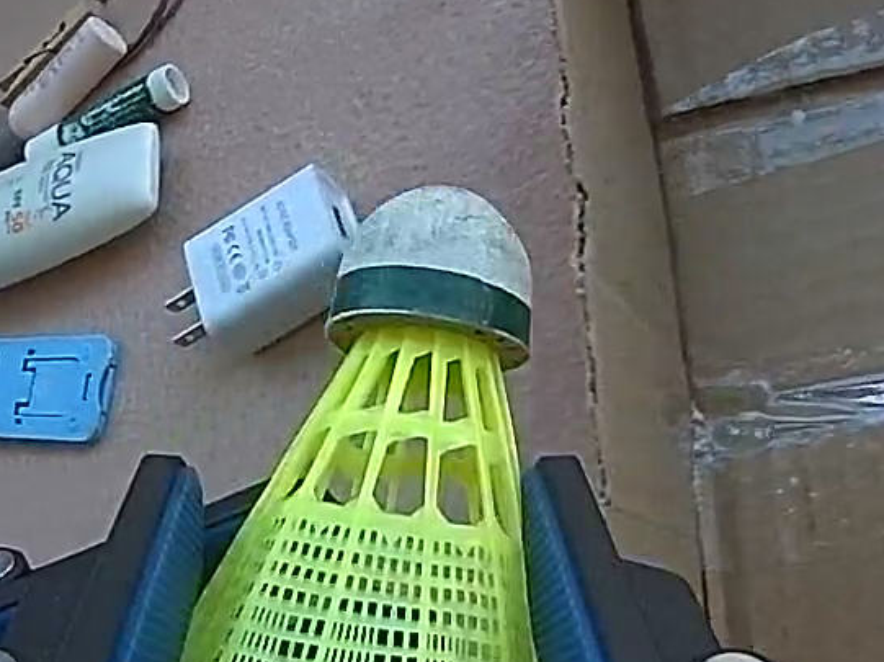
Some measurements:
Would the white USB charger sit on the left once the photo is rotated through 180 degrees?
no
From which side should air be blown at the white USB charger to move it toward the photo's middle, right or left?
left
